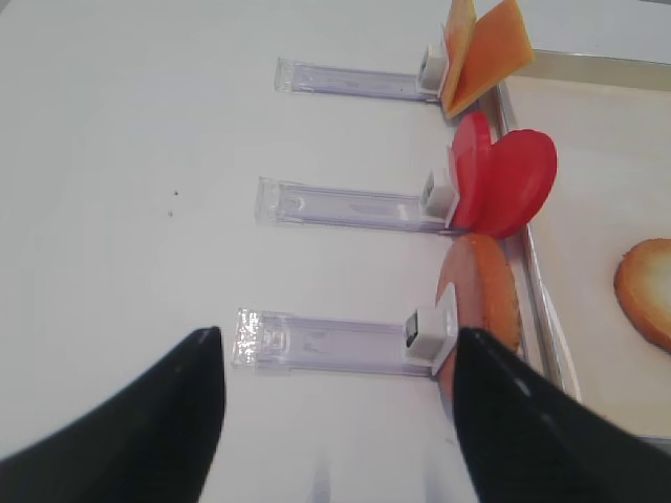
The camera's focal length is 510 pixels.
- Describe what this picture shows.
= Pieces of pretend burger food lean against small white blocks on clear plastic strips on a white surface, next to a shallow tray on the right, with two dark blurry gripper fingers at the bottom.
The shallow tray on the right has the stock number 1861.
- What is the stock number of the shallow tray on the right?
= The tray's stock number is 1861.
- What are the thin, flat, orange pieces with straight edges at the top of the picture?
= Toy cheese slices
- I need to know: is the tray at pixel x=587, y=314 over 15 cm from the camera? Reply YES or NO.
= YES.
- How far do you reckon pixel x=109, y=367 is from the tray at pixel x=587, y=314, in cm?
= 32.0
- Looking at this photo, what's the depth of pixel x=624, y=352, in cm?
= 35.1
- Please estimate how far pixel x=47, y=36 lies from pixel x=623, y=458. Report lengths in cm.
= 56.5
